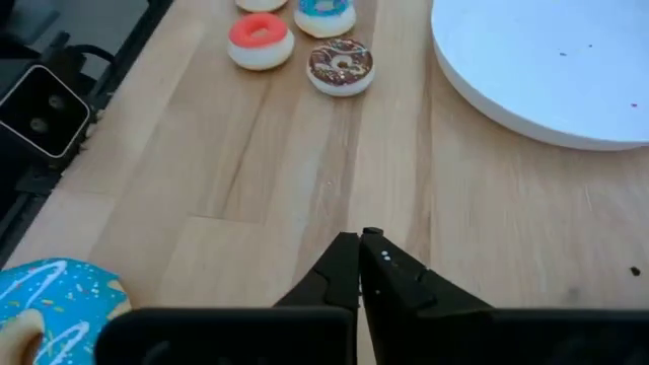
1. Looking at this photo, what's the depth of point (35, 140)? Use a full sentence.
By my estimate, point (35, 140) is 18.4 cm from the camera.
2. Looking at this photo, is point (542, 228) or the blue sprinkled donut located at (51, 303) farther from where the picture was taken? Use a full sentence.
Seen from the camera, of point (542, 228) and the blue sprinkled donut located at (51, 303) the further one is point (542, 228).
3. Tell me the distance from the viewpoint to point (576, 350). Use a full sentence.
Point (576, 350) lies at roughly 3.5 cm from the camera.
4. Depth of point (539, 240) from the viewer? Use a full sentence.
Relative to the camera, point (539, 240) sits at a depth of 17.7 cm.
